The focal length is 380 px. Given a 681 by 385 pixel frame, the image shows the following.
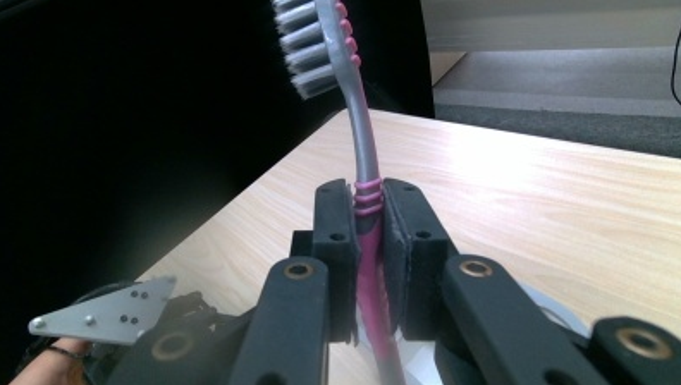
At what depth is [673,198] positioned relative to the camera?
32.5 cm

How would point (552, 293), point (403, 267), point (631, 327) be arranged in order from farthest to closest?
1. point (552, 293)
2. point (403, 267)
3. point (631, 327)

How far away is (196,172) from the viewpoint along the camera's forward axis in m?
1.22

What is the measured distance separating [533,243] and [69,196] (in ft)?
3.70

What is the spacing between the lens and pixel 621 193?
0.35m

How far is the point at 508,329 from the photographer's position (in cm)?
5.6

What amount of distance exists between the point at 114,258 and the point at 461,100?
1.56 metres

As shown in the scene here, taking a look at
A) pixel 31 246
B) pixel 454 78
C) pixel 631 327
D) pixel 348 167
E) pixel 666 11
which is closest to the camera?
pixel 631 327

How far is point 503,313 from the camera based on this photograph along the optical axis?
0.193 ft

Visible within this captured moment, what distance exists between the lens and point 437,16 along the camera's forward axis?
1523 millimetres

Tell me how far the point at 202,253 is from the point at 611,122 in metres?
1.46

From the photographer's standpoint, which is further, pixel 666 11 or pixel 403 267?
pixel 666 11

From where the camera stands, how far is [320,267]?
71mm

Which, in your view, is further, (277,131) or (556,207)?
(277,131)

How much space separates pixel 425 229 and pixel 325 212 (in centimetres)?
2.4

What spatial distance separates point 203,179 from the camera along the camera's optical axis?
1.24m

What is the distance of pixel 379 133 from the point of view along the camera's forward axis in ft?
1.84

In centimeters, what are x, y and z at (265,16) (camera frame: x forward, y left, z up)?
(122.2, 24.8, 58.4)

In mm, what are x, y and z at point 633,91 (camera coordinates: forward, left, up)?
(1402, -1089, 374)

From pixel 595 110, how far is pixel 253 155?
50.27 inches

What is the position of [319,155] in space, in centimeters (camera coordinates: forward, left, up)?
(57.7, 3.4, 5.7)

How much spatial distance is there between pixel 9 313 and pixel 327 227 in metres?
1.30

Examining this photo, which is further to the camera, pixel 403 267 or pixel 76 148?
pixel 76 148
